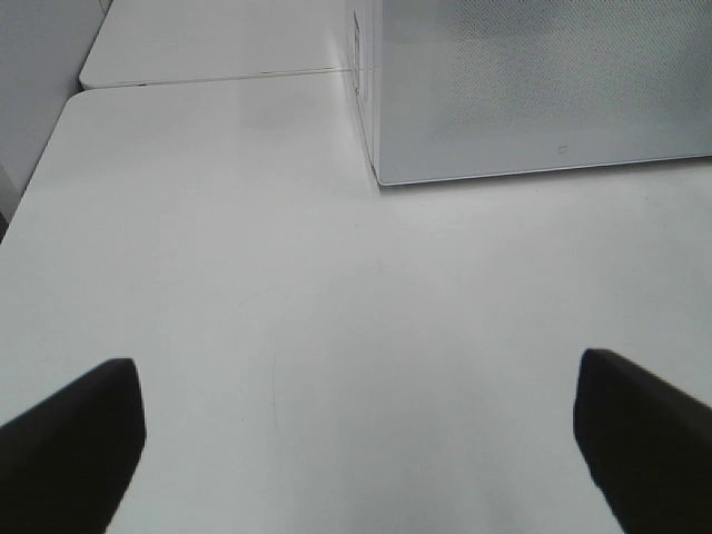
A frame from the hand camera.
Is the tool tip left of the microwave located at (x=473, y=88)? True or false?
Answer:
true
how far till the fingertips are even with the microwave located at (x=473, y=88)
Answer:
About 0.385m along the axis.
